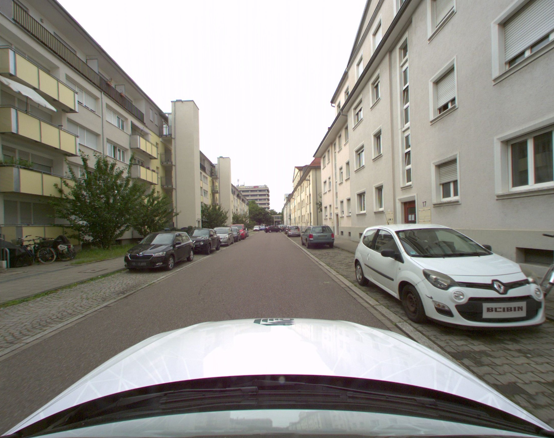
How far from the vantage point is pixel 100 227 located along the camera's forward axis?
544 inches

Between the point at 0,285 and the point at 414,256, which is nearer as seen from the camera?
the point at 414,256

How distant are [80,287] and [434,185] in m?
12.3

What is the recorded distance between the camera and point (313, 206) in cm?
3858

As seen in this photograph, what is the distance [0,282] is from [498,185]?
1454cm

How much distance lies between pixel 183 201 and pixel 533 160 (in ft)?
92.6

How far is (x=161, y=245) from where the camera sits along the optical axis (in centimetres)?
963

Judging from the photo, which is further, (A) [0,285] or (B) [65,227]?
(B) [65,227]

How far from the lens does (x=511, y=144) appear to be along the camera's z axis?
6.81m

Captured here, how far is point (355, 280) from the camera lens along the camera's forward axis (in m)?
6.50

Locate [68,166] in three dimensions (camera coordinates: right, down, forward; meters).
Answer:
(-11.34, -2.78, 13.14)

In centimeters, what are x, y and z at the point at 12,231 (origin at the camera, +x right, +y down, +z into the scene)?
(-1262, 58, 1137)

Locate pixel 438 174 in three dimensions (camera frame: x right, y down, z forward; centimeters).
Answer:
(601, -161, 942)

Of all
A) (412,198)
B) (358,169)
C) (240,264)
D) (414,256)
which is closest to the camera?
(414,256)

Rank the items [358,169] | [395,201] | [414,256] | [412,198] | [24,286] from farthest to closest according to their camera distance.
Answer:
[358,169] > [395,201] > [412,198] > [24,286] > [414,256]

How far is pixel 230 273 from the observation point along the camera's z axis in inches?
314

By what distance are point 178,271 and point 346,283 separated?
245 inches

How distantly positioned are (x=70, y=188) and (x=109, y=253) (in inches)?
177

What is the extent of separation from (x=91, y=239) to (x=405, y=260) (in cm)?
2024

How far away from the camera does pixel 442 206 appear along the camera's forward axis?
9.03 meters

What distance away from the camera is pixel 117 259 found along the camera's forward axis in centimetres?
1192

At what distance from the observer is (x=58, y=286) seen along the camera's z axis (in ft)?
22.2

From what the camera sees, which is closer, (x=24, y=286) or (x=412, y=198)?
(x=24, y=286)
